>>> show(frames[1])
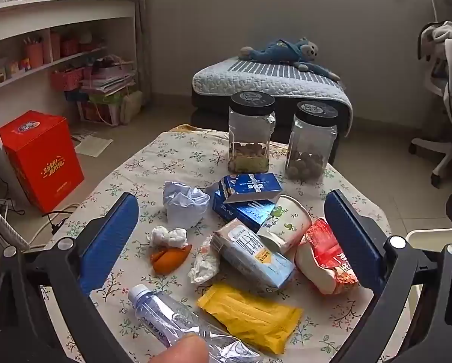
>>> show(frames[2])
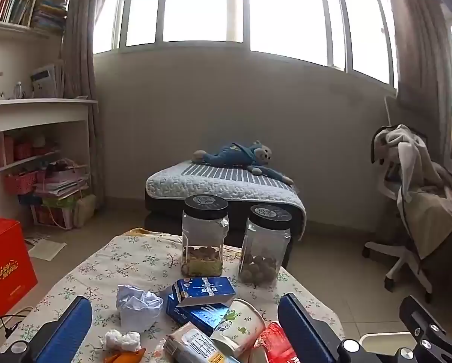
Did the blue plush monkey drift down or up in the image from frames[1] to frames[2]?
down
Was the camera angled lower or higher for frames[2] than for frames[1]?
higher
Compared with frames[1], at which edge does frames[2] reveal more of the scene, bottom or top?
top
